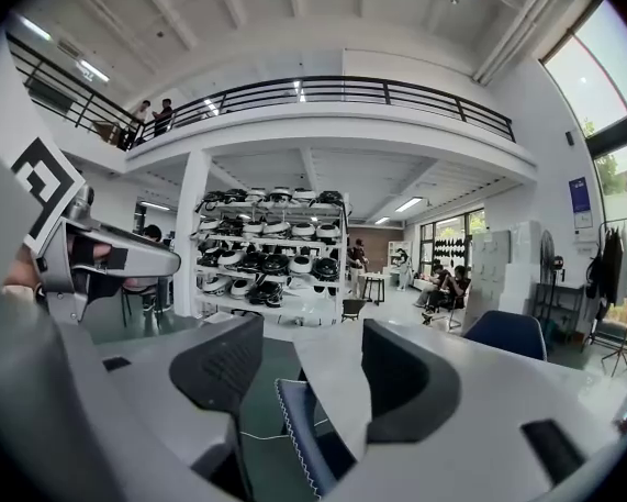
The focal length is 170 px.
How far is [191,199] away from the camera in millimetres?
2042

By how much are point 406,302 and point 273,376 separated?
175.20 inches

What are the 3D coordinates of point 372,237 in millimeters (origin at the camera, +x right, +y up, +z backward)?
(2203, 472, -5947)

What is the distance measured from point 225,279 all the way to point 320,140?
2.435m

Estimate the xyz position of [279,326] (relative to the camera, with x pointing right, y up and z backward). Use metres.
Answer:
(-0.587, -1.323, -2.749)

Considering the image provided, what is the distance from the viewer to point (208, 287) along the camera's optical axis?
7.325 ft

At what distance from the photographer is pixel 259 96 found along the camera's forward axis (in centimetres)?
213.4

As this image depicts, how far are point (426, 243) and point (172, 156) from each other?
7.678 meters

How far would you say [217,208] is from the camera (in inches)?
83.74

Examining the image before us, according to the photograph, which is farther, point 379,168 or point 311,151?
point 379,168

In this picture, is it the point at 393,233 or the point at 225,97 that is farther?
the point at 393,233

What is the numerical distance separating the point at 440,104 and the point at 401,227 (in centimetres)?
442.3

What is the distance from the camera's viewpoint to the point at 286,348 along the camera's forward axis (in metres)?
1.763

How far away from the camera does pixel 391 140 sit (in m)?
1.695

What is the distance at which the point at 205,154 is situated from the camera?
2110 millimetres

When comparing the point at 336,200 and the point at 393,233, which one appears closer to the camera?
the point at 336,200

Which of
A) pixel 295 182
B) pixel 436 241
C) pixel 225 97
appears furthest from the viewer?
pixel 436 241

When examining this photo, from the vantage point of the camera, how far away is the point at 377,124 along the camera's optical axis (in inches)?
66.74

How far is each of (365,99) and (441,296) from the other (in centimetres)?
404.4

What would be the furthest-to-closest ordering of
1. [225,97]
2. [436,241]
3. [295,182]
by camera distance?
[436,241], [295,182], [225,97]

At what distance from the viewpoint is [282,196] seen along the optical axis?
77.88 inches

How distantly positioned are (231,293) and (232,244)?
1.002m

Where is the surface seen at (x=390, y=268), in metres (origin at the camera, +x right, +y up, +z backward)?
(2.829, -0.676, -5.811)
